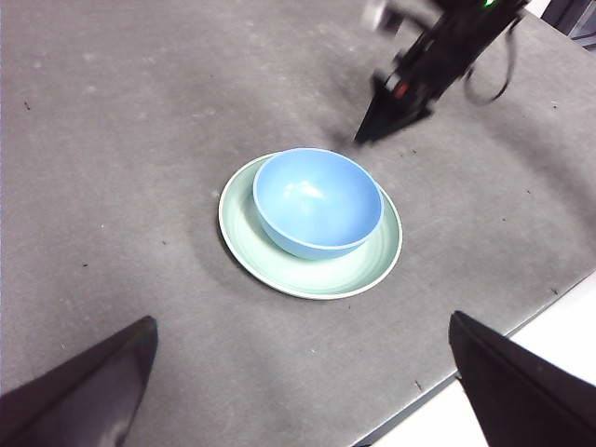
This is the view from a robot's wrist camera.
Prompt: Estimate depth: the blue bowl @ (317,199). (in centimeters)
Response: 49.4 centimeters

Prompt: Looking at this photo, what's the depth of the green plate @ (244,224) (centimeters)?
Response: 45.7 centimeters

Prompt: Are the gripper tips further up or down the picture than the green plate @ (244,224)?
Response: down

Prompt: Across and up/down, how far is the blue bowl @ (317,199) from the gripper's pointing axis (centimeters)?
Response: right by 1.3 centimeters and down by 7.5 centimeters

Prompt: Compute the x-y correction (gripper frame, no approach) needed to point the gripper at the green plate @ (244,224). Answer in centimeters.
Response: left by 6.7 centimeters and down by 9.0 centimeters

